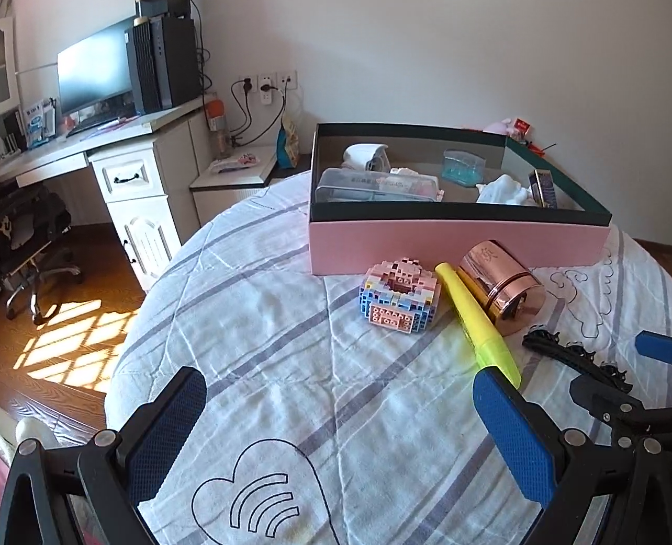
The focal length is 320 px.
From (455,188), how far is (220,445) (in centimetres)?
35.2

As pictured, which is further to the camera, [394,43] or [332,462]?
[394,43]

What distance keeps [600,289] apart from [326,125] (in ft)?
1.199

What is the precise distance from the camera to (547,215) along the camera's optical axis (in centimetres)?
21.8

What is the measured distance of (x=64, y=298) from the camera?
1.238 metres

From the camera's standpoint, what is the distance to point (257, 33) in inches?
41.01

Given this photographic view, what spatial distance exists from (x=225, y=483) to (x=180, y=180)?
3.679ft

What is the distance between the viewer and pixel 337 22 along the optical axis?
1.018 meters

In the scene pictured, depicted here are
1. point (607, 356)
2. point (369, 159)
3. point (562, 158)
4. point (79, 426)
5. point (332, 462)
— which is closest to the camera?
point (332, 462)

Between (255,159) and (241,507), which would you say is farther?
(255,159)

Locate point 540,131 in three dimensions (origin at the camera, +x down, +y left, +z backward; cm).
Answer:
(-68.8, -99.5, -122.8)

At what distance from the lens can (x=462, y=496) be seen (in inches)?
4.45

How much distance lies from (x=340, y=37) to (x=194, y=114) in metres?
0.662

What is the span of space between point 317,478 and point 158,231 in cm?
113.6

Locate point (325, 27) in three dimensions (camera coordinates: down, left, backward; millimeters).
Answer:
(-996, 42, -1034)

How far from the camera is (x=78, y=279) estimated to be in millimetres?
1346

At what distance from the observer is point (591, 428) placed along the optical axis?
0.128 metres

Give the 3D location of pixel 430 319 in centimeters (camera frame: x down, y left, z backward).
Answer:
(2.9, -6.0, -19.6)

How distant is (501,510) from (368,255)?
0.187 m

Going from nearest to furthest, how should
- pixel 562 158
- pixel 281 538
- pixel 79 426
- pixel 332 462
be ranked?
pixel 281 538 → pixel 332 462 → pixel 79 426 → pixel 562 158

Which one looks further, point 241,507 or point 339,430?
point 339,430

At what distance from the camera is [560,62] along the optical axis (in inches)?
39.04

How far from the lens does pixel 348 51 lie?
109.7 centimetres
